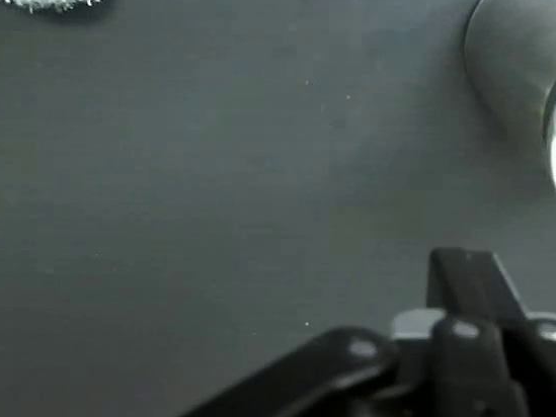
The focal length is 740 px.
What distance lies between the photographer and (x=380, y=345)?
121 millimetres

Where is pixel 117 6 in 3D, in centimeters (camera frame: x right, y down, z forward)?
(-10.5, -13.4, 50.4)

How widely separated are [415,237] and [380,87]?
0.383 feet

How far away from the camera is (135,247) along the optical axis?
0.57 m

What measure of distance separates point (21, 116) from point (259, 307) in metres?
0.22

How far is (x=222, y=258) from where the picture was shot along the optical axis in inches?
22.43

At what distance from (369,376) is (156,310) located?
0.49 m

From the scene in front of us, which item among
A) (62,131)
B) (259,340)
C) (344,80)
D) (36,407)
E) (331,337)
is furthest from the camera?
(36,407)

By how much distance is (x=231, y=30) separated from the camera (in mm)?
503

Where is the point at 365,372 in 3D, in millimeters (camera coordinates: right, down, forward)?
(14, 25, 113)

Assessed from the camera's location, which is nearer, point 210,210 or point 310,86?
point 310,86

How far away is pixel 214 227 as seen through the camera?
0.56 meters

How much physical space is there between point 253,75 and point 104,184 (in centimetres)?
13.9

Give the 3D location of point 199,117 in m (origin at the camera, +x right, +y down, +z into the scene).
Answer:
(-0.055, -0.064, 0.528)

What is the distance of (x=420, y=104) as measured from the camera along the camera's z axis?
509mm

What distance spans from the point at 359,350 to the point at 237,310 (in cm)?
47.4

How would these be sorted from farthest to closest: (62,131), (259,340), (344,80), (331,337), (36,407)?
(36,407) → (259,340) → (62,131) → (344,80) → (331,337)

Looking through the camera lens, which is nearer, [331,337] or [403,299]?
[331,337]

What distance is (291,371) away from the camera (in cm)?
11.3

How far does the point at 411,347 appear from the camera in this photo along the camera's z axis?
13.0 cm

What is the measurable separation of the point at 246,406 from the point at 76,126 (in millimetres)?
465

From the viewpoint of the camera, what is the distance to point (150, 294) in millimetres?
587

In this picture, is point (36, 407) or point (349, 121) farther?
point (36, 407)
